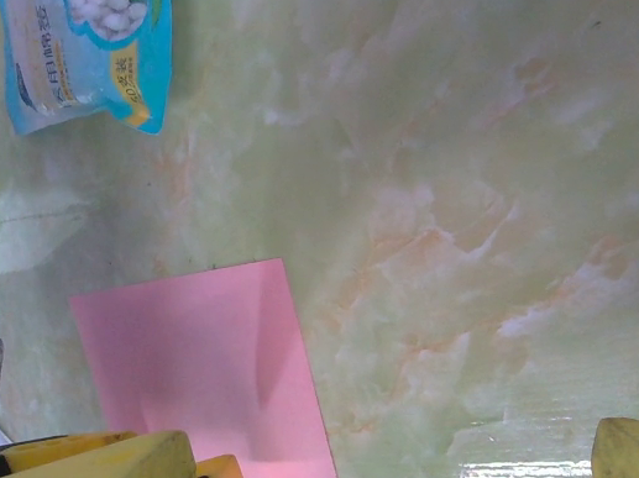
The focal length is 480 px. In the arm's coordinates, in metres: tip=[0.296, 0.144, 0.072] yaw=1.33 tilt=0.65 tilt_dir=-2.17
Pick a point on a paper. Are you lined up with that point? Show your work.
Paper: pixel (199, 356)
Where the gripper would land if it went straight down: (508, 345)
Gap right in the picture ~ -0.150 m
Gap up in the picture ~ -0.038 m
Picture right, in the arm's axes = (cos(yaw), sin(yaw)) = (cos(1.33), sin(1.33)) = (0.238, 0.971)
Picture up, in the arm's axes = (-sin(yaw), cos(yaw)) = (-0.971, 0.238)
Move = gap right * picture right + gap up * picture up = -0.150 * (0.238, 0.971) + (-0.038) * (-0.971, 0.238) = (0.001, -0.155) m
Goal = tip + move = (0.296, 0.144) + (0.001, -0.155) = (0.297, -0.011) m
Length of the move = sqrt(0.001**2 + (-0.155)**2) = 0.155 m
Lined up (within 0.02 m)? 0.155 >= 0.02, so no
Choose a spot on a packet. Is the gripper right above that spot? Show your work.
Packet: pixel (87, 24)
Where the gripper would land if it went straight down: (508, 345)
Gap right in the picture ~ -0.162 m
Gap up in the picture ~ 0.107 m
Picture right, in the arm's axes = (cos(yaw), sin(yaw)) = (cos(1.33), sin(1.33)) = (0.238, 0.971)
Picture up, in the arm's axes = (-sin(yaw), cos(yaw)) = (-0.971, 0.238)
Move = gap right * picture right + gap up * picture up = -0.162 * (0.238, 0.971) + 0.107 * (-0.971, 0.238) = (-0.142, -0.132) m
Goal = tip + move = (0.296, 0.144) + (-0.142, -0.132) = (0.154, 0.012) m
Length of the move = sqrt((-0.142)**2 + (-0.132)**2) = 0.194 m
Lined up (within 0.02 m)? 0.194 >= 0.02, so no
